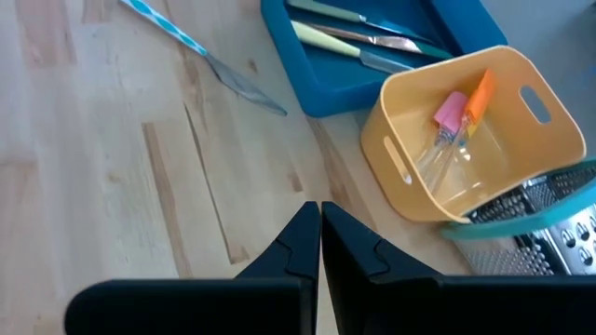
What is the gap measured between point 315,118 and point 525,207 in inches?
8.45

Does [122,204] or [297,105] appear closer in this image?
[122,204]

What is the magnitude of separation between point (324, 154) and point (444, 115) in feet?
0.507

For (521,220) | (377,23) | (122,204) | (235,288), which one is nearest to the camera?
(235,288)

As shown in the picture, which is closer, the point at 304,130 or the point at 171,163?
the point at 171,163

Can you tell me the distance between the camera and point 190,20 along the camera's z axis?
0.345 meters

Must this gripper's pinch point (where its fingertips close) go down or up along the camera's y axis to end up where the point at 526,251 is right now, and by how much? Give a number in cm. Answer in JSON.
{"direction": "down", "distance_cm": 4.7}

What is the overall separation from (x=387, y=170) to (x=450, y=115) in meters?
0.125

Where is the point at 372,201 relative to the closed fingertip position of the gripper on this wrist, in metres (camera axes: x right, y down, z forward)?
(0.069, 0.019, 0.206)

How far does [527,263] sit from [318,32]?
30.6 cm

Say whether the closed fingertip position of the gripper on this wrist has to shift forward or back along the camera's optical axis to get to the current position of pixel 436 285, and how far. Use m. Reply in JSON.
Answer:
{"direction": "back", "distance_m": 0.070}

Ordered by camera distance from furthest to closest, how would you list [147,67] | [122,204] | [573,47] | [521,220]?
[573,47] > [147,67] > [122,204] > [521,220]

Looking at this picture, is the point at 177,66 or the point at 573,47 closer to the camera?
the point at 177,66

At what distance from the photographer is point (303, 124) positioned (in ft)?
1.081

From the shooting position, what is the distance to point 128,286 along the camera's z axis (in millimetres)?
35

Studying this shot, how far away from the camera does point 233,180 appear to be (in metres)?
0.292

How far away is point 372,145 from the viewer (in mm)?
304

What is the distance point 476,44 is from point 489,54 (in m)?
0.074

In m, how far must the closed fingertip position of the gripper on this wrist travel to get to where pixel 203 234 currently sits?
0.190

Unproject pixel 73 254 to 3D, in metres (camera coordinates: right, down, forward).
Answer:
(-0.181, 0.072, 0.242)

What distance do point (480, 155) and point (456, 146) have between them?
0.118 feet

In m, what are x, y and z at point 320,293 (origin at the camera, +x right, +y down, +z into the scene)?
(0.022, 0.116, 0.273)

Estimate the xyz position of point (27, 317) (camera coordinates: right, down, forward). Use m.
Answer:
(-0.199, 0.113, 0.223)

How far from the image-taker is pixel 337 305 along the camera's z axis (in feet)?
0.287

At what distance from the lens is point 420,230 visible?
31.5 centimetres

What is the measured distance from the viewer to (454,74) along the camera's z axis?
0.326m

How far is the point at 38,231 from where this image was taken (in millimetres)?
243
